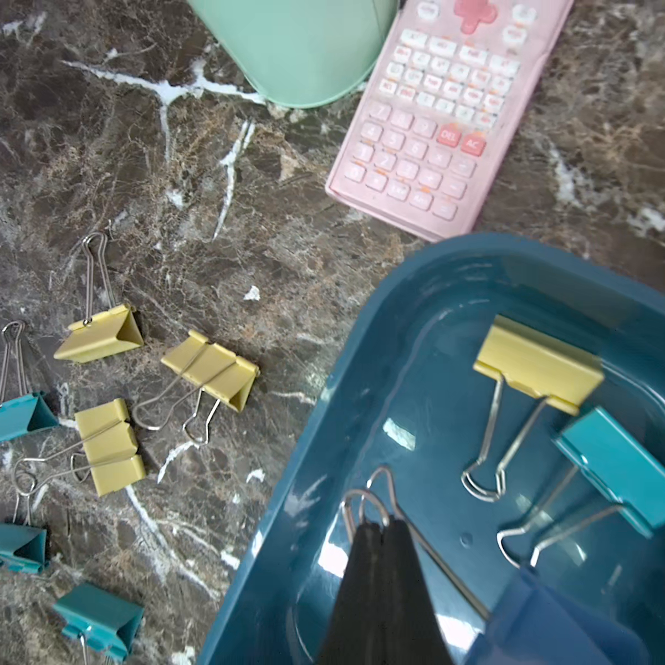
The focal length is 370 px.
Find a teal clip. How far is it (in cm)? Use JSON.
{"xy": [103, 619], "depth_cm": 22.8}
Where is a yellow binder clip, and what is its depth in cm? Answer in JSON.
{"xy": [525, 358], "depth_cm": 17.5}
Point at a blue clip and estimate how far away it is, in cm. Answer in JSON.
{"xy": [11, 546], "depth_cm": 24.5}
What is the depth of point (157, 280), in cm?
24.6
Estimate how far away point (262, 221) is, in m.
0.229
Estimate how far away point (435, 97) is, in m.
0.189
